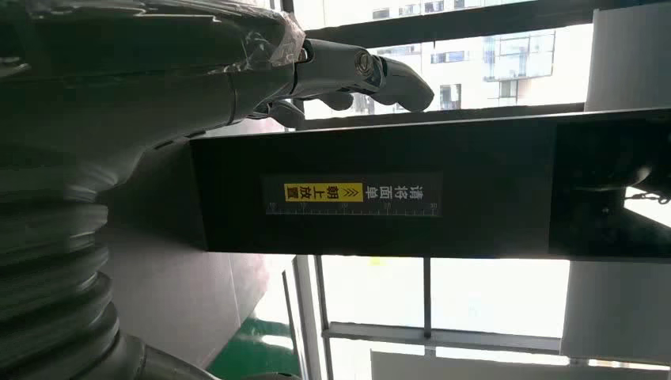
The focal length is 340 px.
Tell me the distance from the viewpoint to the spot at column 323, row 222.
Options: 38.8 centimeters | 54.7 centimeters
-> 38.8 centimeters
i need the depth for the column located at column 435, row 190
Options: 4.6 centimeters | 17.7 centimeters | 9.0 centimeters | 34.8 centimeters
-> 34.8 centimeters
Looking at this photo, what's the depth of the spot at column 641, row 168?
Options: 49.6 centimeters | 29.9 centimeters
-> 29.9 centimeters
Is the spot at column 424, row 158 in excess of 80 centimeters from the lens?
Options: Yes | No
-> No
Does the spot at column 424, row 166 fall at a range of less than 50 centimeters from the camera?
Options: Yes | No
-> Yes
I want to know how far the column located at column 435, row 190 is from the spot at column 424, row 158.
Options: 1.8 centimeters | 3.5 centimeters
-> 3.5 centimeters
